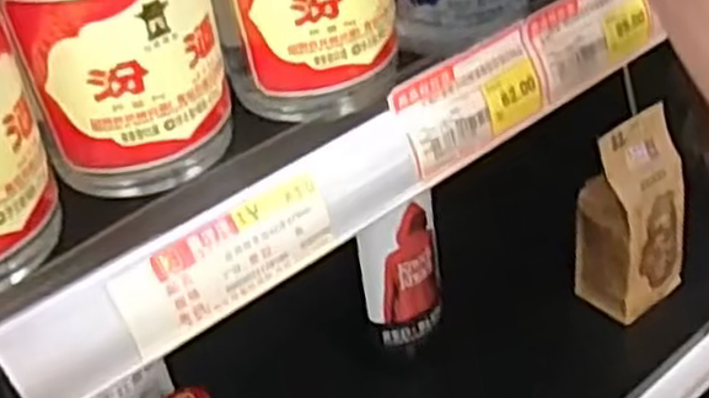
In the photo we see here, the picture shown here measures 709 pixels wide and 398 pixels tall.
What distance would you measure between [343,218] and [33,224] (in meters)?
0.10

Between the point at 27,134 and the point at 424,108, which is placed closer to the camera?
the point at 27,134

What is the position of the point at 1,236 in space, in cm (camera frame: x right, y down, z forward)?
(-10.7, 1.1, 27.8)

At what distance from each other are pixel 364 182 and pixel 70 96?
0.340ft

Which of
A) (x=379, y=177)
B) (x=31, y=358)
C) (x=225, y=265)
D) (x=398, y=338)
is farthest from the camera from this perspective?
(x=398, y=338)

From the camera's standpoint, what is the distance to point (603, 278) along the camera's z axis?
67.1 centimetres

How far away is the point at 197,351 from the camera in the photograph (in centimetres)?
58.8

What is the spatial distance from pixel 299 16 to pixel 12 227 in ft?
0.39

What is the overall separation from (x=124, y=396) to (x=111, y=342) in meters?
0.24

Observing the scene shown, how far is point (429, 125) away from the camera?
1.116ft

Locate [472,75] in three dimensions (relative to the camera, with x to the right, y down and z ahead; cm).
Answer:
(4.6, -4.8, 35.2)

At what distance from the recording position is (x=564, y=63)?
0.37 meters

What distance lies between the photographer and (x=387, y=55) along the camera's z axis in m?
0.35

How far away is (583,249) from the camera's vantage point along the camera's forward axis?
0.68 m

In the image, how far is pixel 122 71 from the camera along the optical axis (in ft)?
0.96

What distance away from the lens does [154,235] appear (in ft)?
0.95

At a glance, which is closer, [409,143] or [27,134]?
[27,134]

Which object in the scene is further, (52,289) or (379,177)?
(379,177)

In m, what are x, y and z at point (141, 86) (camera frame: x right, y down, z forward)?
(-0.069, -0.036, 0.297)

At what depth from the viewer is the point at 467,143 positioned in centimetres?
35.1

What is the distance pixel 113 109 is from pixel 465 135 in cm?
13.1

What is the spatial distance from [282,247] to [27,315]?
84 millimetres

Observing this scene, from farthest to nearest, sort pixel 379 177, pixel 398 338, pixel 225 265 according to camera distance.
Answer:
pixel 398 338
pixel 379 177
pixel 225 265
